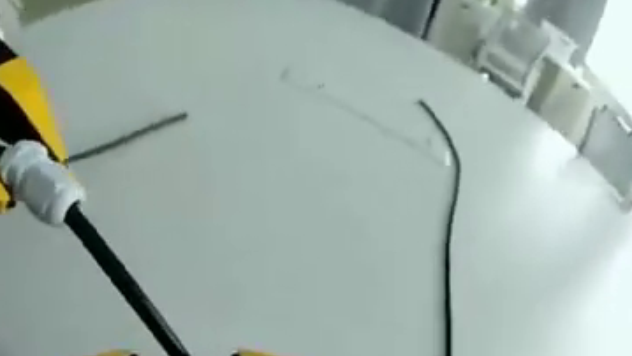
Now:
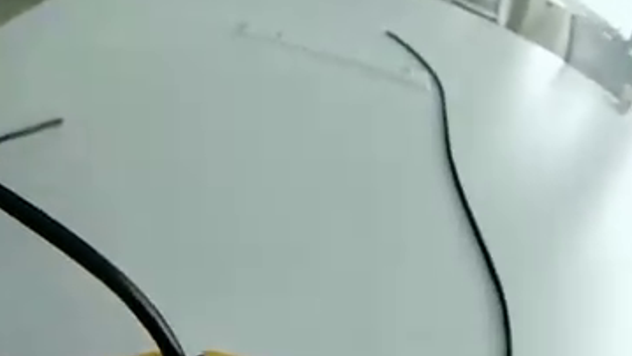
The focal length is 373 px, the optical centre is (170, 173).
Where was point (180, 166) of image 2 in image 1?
[215, 200]
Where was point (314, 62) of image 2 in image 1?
[346, 118]
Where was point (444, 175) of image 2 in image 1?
[438, 249]
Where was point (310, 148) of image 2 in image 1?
[332, 204]
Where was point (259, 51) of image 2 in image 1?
[298, 98]
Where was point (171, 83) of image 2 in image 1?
[214, 115]
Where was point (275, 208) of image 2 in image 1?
[294, 255]
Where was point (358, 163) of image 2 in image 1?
[371, 225]
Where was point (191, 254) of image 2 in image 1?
[215, 284]
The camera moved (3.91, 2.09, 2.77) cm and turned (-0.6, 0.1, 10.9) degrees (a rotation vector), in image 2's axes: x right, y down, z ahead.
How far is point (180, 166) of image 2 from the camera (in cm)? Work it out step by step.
Same point in image 1: (215, 200)
Lens distortion: small
Without the rotation = (215, 200) rotated by (0.6, -0.1, -10.9) degrees = (218, 187)
Disparity in x = 218 − 180 = 38 px
Pixels from centre = 218 − 170 = 48 px
Depth = (focal length × move right − pixels from centre × move ahead) / disparity = (373 × 3.91 − 48 × 2.77) / 38 = (1458.43 − 132.96) / 38 = 1325.47 / 38 = 34.9 cm
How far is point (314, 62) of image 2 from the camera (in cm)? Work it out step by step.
Same point in image 1: (346, 118)
Lens distortion: too large to triangulate
Depth ≈ 47.5 cm
